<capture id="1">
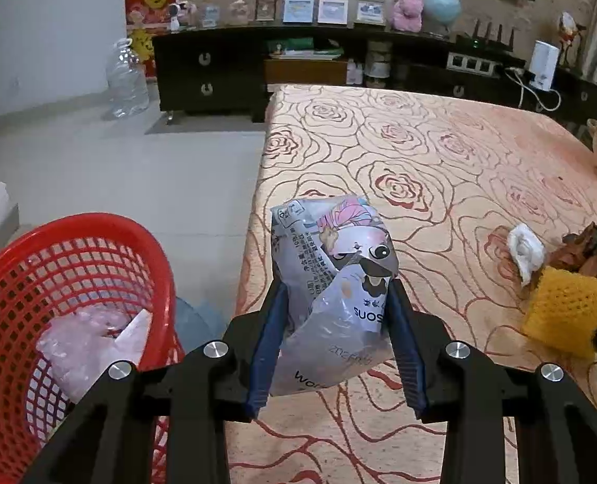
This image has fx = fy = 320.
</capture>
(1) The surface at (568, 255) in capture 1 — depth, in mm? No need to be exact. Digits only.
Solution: 199
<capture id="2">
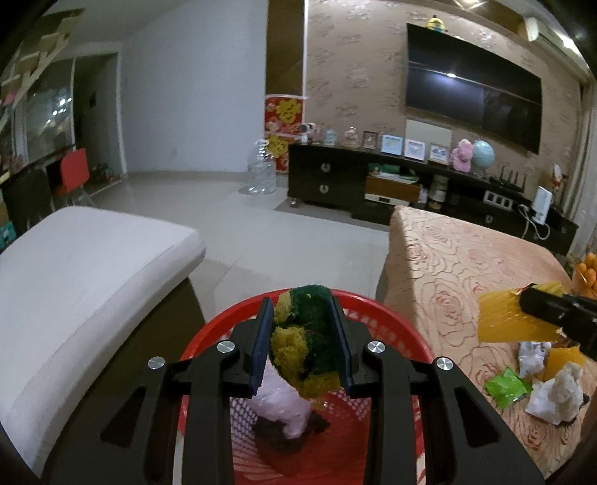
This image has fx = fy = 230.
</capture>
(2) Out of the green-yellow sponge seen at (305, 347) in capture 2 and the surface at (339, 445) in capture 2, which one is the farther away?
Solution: surface at (339, 445) in capture 2
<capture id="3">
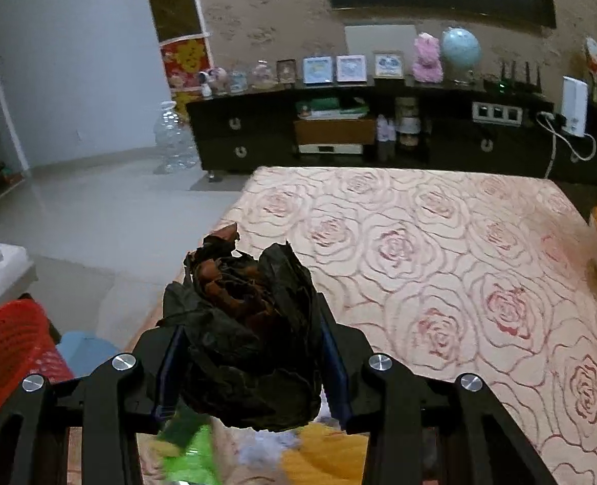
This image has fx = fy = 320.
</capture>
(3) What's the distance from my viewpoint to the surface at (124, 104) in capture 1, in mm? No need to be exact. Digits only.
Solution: 1483
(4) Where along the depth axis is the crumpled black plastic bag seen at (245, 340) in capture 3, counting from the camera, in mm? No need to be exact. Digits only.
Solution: 96
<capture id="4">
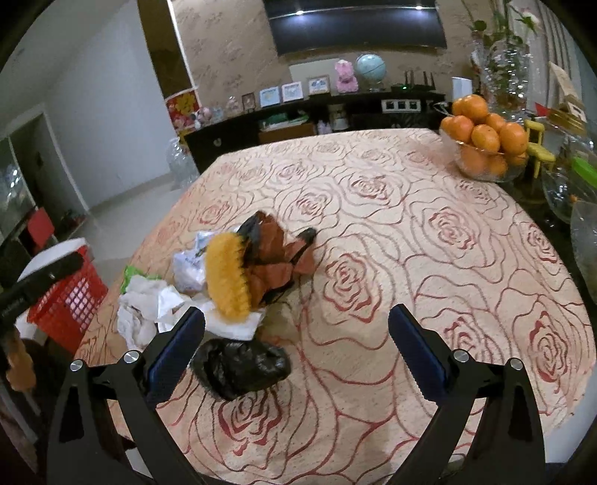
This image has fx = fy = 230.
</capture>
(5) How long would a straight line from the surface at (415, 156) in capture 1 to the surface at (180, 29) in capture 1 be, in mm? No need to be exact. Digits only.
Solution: 1304
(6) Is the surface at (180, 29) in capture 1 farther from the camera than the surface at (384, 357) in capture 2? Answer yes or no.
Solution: yes
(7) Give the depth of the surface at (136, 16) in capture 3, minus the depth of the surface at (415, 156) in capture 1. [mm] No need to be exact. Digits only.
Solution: 1060
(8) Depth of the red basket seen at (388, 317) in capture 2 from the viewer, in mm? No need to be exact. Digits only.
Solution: 203
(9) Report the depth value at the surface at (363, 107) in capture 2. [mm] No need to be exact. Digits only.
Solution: 1439
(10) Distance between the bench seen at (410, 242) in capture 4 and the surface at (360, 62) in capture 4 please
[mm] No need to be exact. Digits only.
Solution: 1359
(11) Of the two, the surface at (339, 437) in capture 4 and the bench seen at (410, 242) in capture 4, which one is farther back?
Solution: bench seen at (410, 242) in capture 4
